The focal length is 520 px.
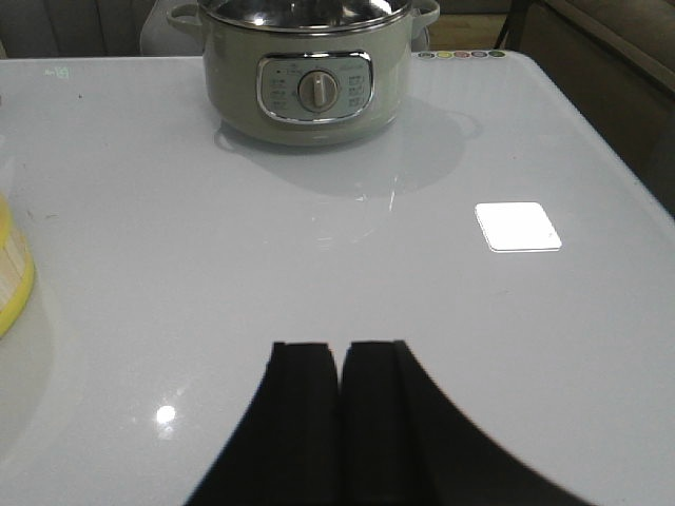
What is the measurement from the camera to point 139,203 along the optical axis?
0.533 meters

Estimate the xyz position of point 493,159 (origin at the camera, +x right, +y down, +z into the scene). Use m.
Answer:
(0.185, -0.095, 0.607)

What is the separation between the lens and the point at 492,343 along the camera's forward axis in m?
0.400

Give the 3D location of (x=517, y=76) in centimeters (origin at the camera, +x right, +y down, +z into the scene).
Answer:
(27.6, -24.8, 78.8)

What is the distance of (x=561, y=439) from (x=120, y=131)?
57.8cm

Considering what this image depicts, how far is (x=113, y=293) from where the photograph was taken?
436 millimetres

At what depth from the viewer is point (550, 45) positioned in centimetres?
152.5

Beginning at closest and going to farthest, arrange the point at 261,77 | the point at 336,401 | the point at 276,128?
1. the point at 336,401
2. the point at 261,77
3. the point at 276,128

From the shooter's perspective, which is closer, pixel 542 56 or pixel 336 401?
pixel 336 401

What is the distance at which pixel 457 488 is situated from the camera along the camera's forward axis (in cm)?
6.8

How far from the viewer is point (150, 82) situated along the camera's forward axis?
75.6cm

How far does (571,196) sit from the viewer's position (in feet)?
1.811

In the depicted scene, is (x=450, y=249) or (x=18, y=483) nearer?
(x=18, y=483)

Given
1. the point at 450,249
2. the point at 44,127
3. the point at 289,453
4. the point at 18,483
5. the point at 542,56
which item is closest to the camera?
the point at 289,453

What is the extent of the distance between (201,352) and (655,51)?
1.198 metres

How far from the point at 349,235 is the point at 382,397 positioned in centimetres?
39.9

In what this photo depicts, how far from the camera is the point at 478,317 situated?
0.419 m

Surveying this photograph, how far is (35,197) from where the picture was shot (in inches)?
21.26

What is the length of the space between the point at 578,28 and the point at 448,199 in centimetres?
112.2

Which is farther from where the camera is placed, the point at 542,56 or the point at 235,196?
the point at 542,56

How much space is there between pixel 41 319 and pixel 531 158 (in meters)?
0.524

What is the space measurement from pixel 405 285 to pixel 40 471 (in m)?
0.290

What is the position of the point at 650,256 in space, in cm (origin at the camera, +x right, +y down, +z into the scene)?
(29.0, 1.4, 48.1)
